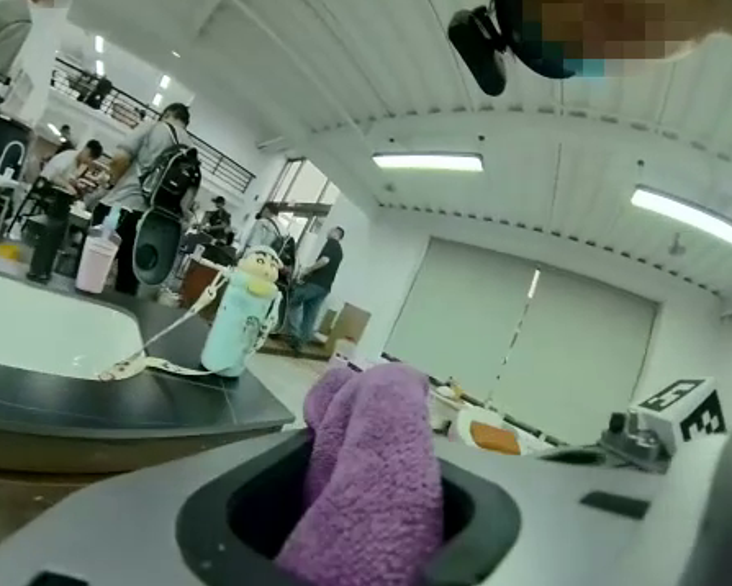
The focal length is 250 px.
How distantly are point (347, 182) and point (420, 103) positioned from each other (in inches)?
76.17

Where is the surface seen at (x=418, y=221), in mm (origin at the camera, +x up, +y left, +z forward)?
(1190, -883, 4089)

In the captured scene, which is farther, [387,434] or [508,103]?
[508,103]

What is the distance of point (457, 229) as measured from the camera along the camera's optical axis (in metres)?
3.74

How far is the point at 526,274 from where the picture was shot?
320.8 centimetres

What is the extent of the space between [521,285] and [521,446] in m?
2.04

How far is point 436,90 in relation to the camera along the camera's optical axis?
5.865ft

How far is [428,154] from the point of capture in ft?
7.24

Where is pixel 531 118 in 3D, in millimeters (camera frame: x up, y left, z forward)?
(1365, -1319, 1573)

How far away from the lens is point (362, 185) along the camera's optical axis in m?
4.01

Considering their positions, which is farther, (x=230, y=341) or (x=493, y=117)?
(x=493, y=117)

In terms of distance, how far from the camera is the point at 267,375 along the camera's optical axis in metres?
2.21

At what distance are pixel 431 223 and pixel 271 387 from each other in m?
3.38

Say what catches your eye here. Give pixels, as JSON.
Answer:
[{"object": "cloth", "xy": [370, 522]}]

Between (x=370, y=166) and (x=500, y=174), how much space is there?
1703mm

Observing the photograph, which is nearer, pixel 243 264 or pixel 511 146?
pixel 243 264

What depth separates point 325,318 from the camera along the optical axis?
174.64 inches

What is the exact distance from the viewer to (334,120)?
264.5 centimetres
